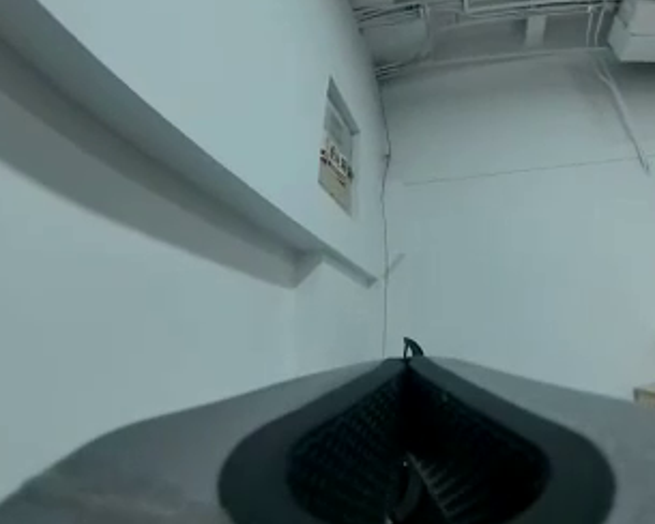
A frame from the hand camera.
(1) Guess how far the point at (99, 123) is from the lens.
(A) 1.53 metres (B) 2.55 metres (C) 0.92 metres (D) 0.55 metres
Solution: D
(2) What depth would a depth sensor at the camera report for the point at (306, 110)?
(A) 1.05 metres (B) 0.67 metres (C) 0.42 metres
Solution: A
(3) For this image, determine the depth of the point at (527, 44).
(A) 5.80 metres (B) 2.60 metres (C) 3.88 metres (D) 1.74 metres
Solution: D
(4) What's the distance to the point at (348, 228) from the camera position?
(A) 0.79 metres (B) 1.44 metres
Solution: B
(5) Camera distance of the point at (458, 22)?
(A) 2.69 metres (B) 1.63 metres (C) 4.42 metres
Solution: B
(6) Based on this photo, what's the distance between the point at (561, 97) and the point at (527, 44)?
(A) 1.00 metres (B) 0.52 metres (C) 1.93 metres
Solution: B
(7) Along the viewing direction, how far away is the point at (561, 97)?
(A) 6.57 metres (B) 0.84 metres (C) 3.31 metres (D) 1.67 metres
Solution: D
